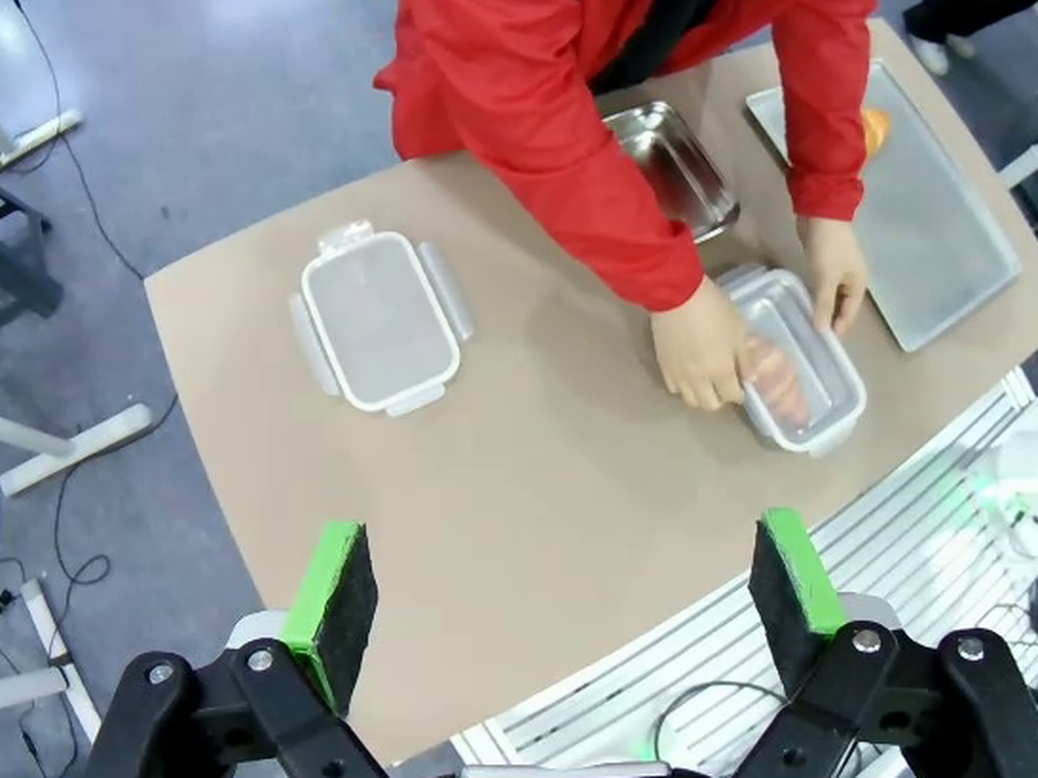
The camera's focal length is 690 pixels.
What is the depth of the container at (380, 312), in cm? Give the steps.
True span: about 18.3 cm
Opposite edges: (345, 398), (414, 248)
Span in the image = sqrt((414 - 345)^2 + (398 - 248)^2) = 165 px
Depth = focal length * true span / span in the image = 690 * 18.3 / 165 = 76.5 cm
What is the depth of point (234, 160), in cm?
170.2
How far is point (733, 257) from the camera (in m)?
0.820
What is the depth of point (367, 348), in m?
0.712
